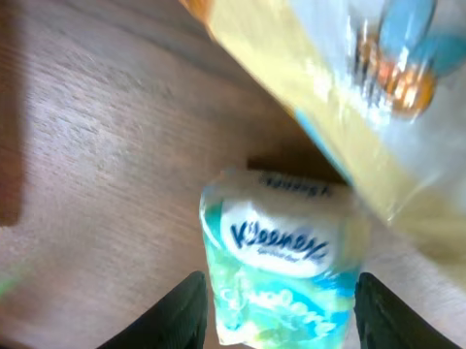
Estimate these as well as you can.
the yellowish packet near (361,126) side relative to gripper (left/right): right
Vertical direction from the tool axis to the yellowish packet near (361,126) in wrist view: up
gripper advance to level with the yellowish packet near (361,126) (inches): 0.8
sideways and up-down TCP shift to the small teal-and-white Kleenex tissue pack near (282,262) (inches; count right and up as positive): 0.0, 0.4
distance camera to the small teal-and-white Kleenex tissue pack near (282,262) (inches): 3.6
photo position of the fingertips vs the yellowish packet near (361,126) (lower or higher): lower
